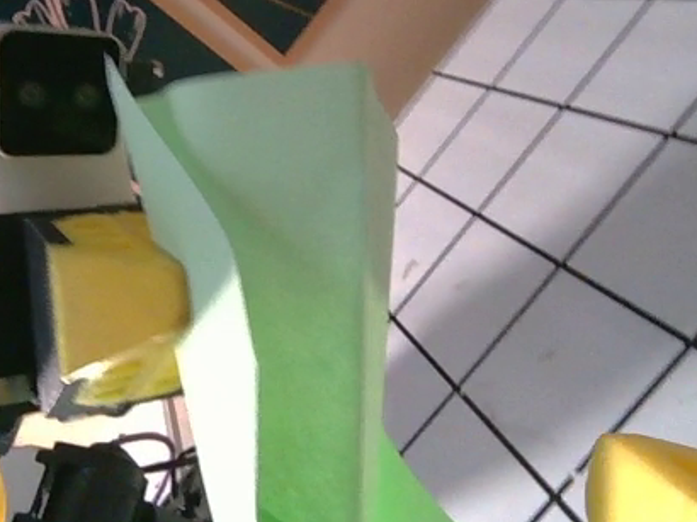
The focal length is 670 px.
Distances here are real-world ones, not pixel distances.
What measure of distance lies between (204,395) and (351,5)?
637mm

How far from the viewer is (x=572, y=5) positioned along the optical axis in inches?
22.36

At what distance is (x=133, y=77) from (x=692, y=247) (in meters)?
0.298

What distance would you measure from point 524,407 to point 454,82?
35.6 centimetres

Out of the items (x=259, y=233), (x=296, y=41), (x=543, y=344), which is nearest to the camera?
(x=259, y=233)

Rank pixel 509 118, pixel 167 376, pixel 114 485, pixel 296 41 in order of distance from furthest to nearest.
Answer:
pixel 296 41 → pixel 509 118 → pixel 114 485 → pixel 167 376

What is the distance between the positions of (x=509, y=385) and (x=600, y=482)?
0.322m

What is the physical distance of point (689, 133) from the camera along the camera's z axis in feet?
1.344

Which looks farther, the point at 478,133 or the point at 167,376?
the point at 478,133

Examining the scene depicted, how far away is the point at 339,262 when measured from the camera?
13.5 centimetres

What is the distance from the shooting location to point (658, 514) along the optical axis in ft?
0.269

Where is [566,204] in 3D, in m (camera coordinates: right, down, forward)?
(0.140, -0.037, 0.451)

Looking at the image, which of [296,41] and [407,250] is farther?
[296,41]

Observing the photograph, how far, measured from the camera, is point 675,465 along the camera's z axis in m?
0.084

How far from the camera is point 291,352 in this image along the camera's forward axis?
0.435 feet

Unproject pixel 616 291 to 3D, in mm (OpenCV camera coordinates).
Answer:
(147, 16, 390)

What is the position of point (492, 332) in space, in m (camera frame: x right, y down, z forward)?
(0.090, 0.045, 0.441)

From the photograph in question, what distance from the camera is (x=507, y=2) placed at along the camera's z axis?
0.649 metres

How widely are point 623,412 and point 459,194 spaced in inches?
9.31

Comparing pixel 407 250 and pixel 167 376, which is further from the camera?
pixel 407 250

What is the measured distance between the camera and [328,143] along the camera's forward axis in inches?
5.42

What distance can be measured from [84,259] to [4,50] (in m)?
0.083

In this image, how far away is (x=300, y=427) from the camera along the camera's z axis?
0.438ft
